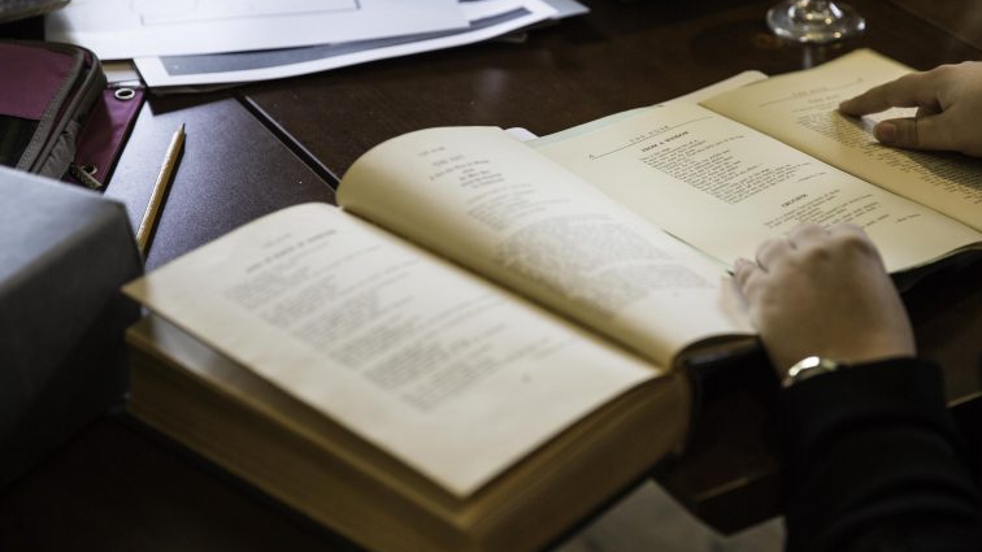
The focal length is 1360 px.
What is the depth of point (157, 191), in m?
1.043
